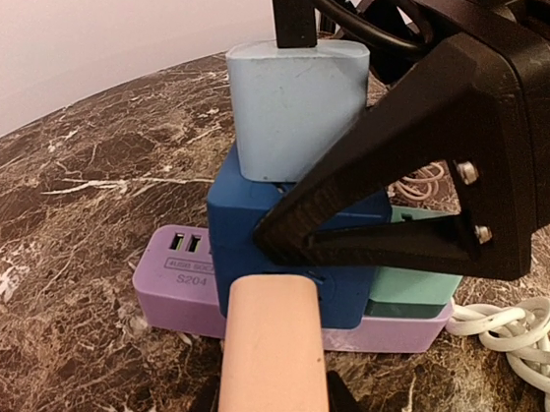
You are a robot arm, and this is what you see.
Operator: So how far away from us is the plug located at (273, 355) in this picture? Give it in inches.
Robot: 3.0in.
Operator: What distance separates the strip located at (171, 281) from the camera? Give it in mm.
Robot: 148mm.
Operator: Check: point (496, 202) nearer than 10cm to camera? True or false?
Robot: True.
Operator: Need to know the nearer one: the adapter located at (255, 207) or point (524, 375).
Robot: The adapter located at (255, 207).
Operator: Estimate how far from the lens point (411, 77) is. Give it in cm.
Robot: 6.2cm.
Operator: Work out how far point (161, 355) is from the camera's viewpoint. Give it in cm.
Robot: 15.4cm.
